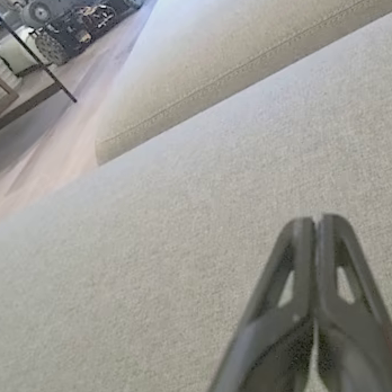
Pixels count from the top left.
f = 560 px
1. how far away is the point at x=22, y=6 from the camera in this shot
Approx. 360.2 centimetres
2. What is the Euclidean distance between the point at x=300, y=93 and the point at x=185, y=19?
Approx. 50.0 centimetres
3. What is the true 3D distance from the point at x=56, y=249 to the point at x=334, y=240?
Approx. 37.9 centimetres
